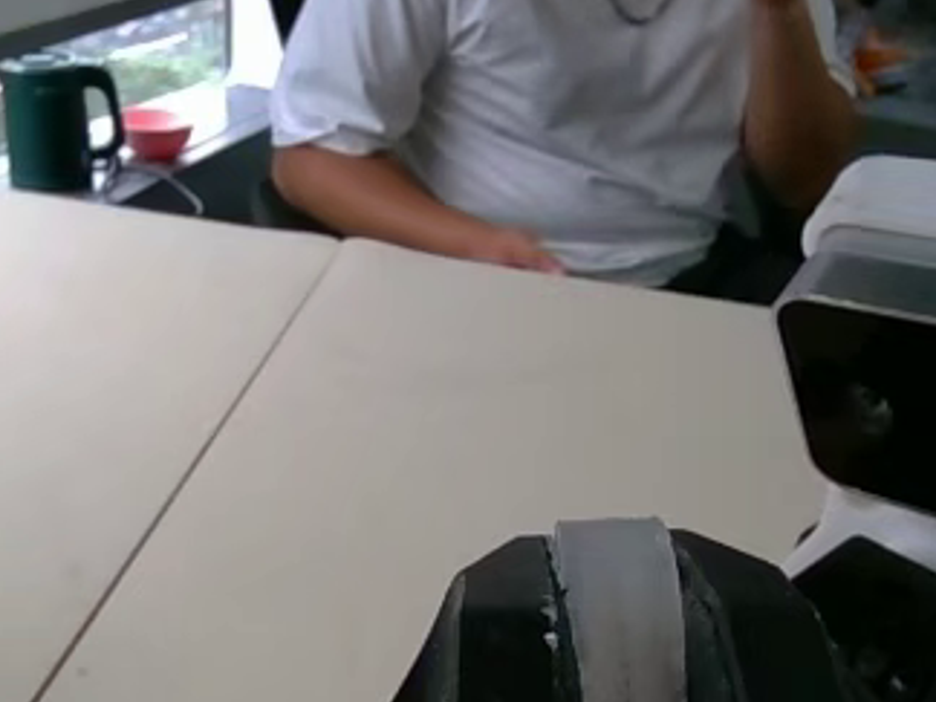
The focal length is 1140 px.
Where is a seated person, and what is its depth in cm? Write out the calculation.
Location: (579, 21)
Edge pixels: (287, 46), (833, 46)
Size in pixels = 833 − 287 = 546 px
Real size ≈ 49.3 cm
Distance = focal length × real size ÷ size in pixels = 1140 × 49.3 ÷ 546 = 102.9 cm
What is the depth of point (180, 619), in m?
0.398
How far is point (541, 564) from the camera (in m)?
0.089
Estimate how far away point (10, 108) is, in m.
1.446
